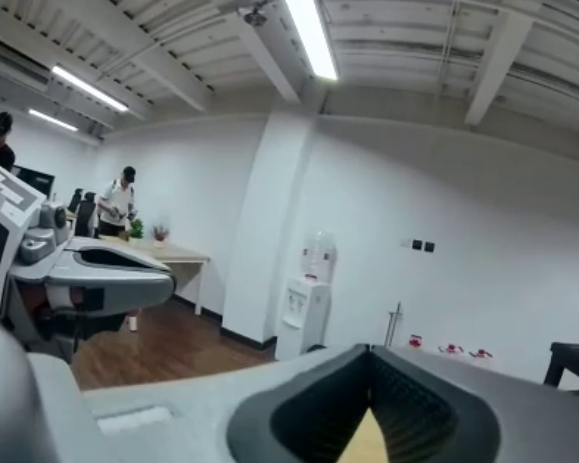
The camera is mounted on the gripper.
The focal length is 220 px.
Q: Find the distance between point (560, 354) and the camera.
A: 329 millimeters, roughly.
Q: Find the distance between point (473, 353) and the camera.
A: 1271 millimeters, roughly.
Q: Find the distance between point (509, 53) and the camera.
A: 687 millimeters, roughly.
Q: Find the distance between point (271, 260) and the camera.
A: 2076 millimeters, roughly.
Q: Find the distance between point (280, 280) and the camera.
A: 2166 millimeters, roughly.
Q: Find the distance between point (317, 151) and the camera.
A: 2176 millimeters, roughly.
